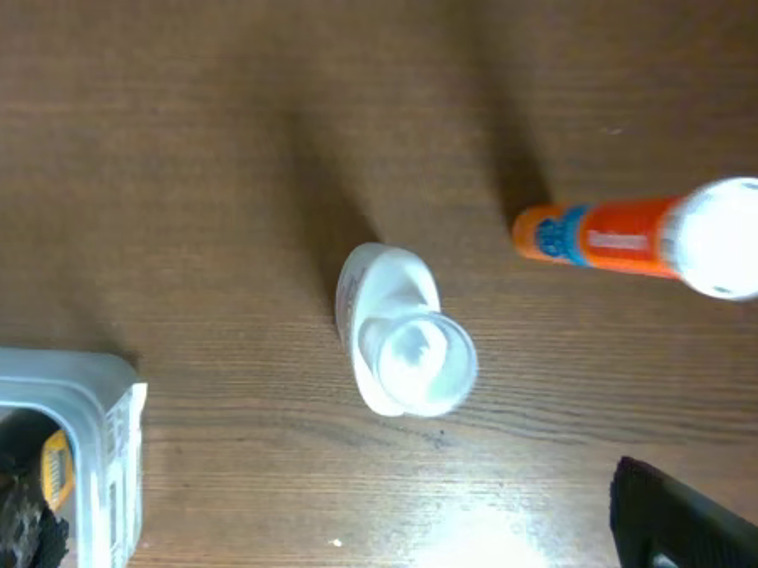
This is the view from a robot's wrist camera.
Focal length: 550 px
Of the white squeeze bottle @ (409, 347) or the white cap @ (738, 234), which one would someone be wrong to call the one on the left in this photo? The white cap
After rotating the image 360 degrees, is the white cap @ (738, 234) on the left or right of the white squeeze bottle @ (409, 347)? Right
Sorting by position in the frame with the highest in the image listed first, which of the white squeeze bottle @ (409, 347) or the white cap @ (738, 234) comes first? The white cap
